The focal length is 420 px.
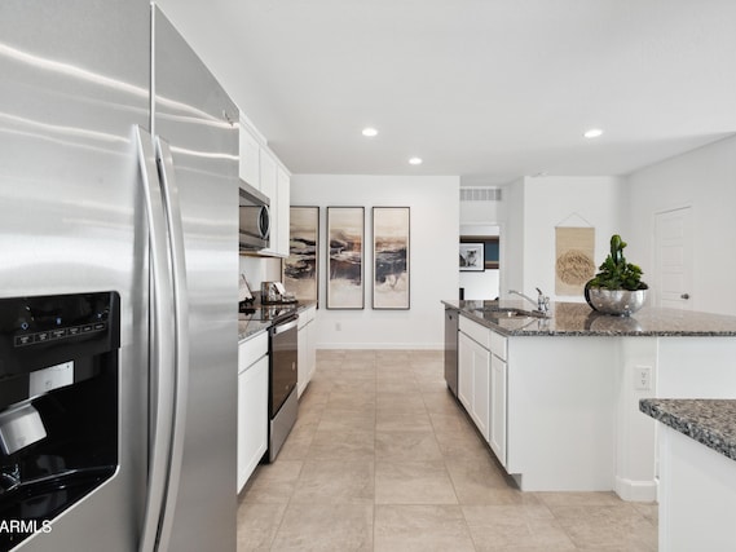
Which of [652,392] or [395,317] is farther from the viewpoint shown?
[395,317]

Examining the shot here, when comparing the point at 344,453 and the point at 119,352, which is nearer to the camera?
the point at 119,352

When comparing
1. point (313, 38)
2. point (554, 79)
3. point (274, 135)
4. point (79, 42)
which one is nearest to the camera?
point (79, 42)

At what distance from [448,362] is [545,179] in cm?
403

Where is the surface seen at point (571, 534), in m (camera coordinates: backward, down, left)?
(-1.91, 1.19, -0.93)

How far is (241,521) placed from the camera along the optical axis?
2011 millimetres

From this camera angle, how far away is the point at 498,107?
379 centimetres

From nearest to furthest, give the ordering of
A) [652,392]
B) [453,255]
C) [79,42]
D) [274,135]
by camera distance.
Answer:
[79,42]
[652,392]
[274,135]
[453,255]

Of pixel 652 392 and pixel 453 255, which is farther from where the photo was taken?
pixel 453 255

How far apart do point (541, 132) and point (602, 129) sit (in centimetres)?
61

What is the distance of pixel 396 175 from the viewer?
6398 mm

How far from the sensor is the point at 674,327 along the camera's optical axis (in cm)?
223

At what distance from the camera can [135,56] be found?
2.45 ft

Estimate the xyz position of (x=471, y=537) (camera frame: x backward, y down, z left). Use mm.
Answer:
(-1890, 1183, -469)

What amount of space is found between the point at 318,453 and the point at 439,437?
2.88ft

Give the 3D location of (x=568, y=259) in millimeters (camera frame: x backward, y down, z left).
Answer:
(-6633, -268, -3194)

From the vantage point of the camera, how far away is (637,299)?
104 inches

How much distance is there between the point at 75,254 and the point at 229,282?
0.61 metres

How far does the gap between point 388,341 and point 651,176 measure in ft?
14.9

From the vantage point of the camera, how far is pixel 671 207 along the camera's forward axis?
18.3ft

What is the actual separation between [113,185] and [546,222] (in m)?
6.83

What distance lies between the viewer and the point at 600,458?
90.2 inches

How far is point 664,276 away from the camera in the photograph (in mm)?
5806
